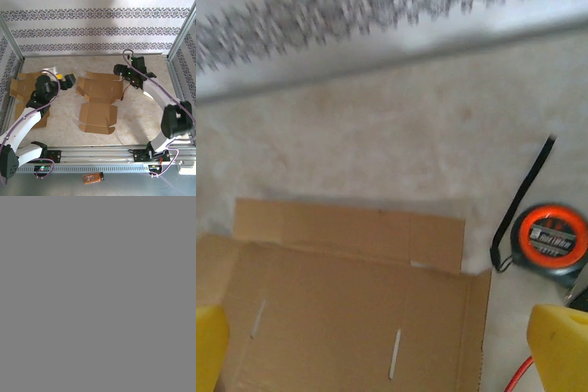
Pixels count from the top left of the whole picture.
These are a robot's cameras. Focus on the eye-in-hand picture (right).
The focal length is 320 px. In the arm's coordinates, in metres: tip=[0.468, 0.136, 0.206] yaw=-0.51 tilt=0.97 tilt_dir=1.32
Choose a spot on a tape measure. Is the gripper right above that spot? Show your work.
Tape measure: at (552, 237)
Going straight down, the gripper lands at: (461, 348)
Offset right in the picture ≈ 0.077 m
Offset up in the picture ≈ 0.069 m
Picture right, in the arm's axes = (cos(yaw), sin(yaw)) = (cos(-0.51), sin(-0.51)) = (0.873, -0.488)
Picture up, in the arm's axes = (-sin(yaw), cos(yaw)) = (0.488, 0.873)
Move = offset right × picture right + offset up × picture up = 0.077 × (0.873, -0.488) + 0.069 × (0.488, 0.873) = (0.101, 0.023) m
New position = tip + move = (0.468, 0.136) + (0.101, 0.023) = (0.569, 0.159) m
Length of the move = √(0.101² + 0.023²) = 0.104 m
Lined up (within 0.02 m)? 0.104 ≥ 0.02, so no
